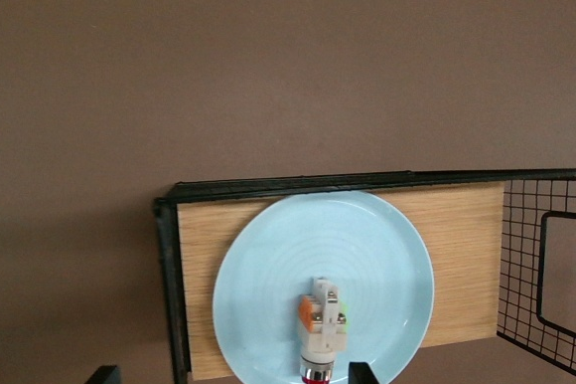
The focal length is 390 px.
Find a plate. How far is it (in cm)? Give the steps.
Location: (352, 238)
Endpoints: (212, 309), (433, 294)
Size in pixels = √((433 − 212)² + (309 − 294)²) = 222 px
True size ≈ 18.8 cm
Distance = focal length × true size ÷ size in pixels = 390 × 18.8 ÷ 222 = 33.0 cm
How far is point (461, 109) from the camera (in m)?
0.500
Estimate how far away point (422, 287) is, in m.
0.330
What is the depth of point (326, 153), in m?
0.474
